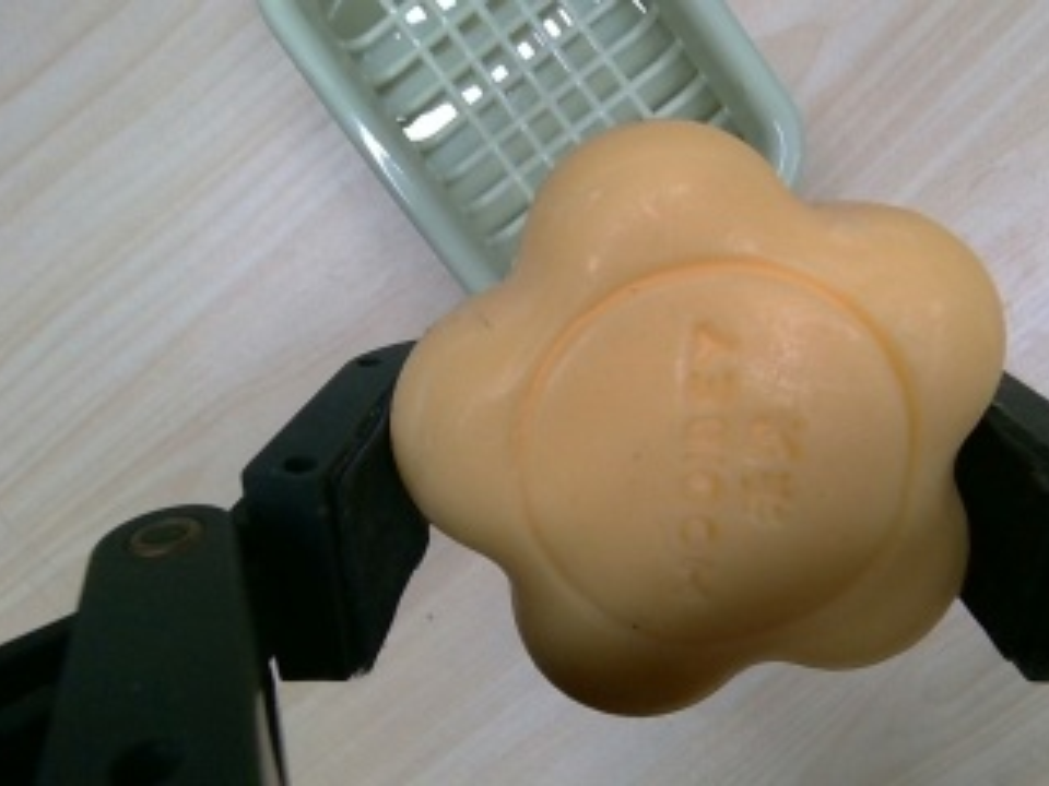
Would the flower-shaped orange soap be cut away before the middle if you cropped the photo bit by bit from its right side? -> yes
Would tapping the flower-shaped orange soap from the right move it closer to the middle of the image? -> yes
